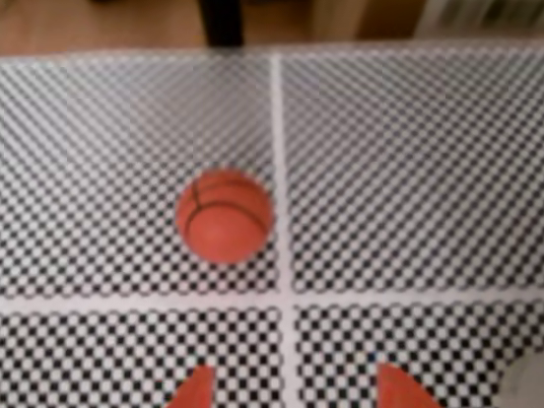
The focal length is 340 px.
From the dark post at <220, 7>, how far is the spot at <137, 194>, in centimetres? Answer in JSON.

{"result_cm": 15.6}

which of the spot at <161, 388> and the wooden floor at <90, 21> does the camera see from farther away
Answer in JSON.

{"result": "wooden floor at <90, 21>"}

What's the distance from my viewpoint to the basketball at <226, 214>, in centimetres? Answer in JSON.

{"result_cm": 18.5}

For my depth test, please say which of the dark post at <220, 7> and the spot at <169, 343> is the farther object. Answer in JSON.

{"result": "dark post at <220, 7>"}

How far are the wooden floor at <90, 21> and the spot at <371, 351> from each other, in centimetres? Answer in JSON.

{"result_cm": 101.4}

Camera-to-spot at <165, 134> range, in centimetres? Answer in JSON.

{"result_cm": 26.4}

